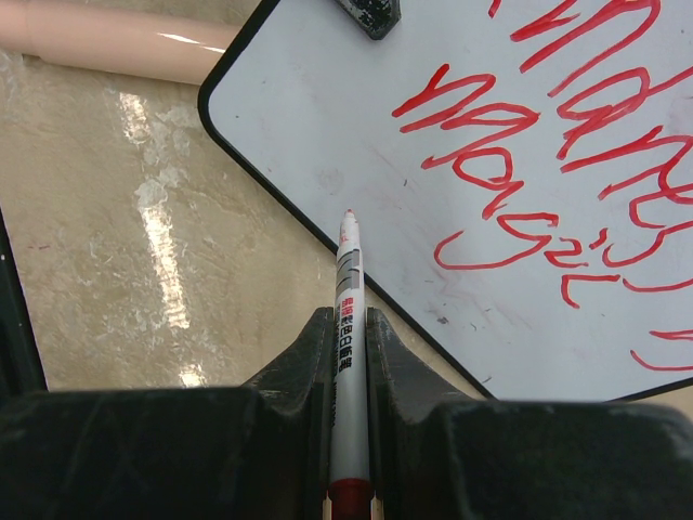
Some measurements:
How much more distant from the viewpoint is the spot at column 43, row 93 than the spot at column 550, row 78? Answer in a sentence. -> The depth offset of the spot at column 43, row 93 relative to the spot at column 550, row 78 is 6 cm.
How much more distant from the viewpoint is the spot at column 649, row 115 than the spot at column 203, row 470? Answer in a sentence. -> The depth offset of the spot at column 649, row 115 relative to the spot at column 203, row 470 is 15 cm.
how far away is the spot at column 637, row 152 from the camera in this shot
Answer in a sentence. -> The distance from the camera to the spot at column 637, row 152 is 19 cm.
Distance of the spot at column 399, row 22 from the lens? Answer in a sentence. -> Along the camera's viewing axis, the spot at column 399, row 22 is 17 cm out.
